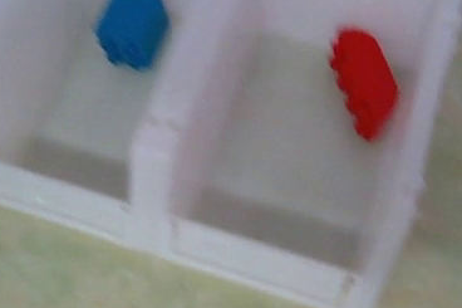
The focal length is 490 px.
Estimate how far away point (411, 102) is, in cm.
23.5
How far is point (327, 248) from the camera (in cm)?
28.5
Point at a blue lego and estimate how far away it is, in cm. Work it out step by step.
Pixel: (133, 23)
Endpoints: (103, 13), (163, 40)
Span in the image = sqrt((163 - 103)**2 + (40 - 13)**2) = 66 px
True span ~ 4.1 cm
Depth = focal length * true span / span in the image = 490 * 4.1 / 66 = 30.4 cm
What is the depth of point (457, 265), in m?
0.277
